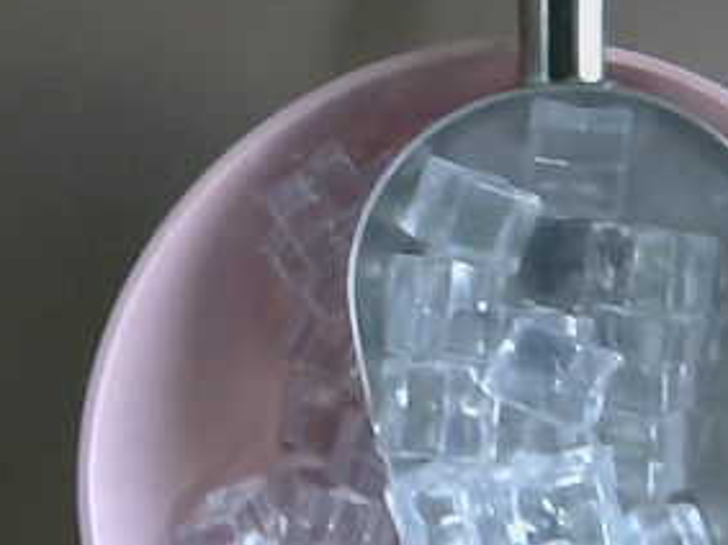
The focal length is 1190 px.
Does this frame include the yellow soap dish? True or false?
false
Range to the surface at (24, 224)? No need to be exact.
36 cm
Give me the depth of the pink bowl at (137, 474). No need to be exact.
28 cm
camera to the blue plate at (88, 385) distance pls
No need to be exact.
not in this picture
